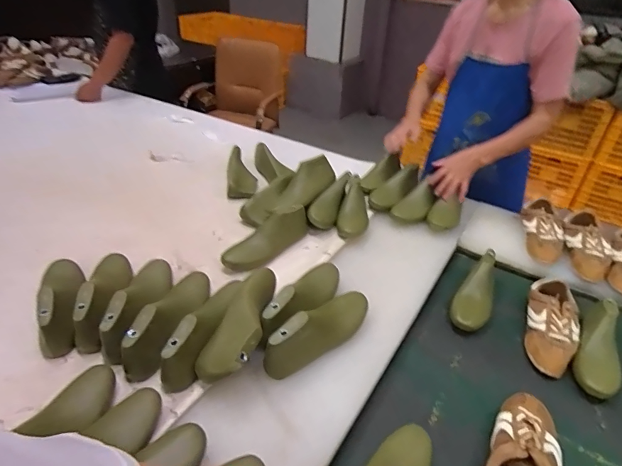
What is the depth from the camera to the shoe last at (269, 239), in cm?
100.0
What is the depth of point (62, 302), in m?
0.760
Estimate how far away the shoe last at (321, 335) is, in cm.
77.8
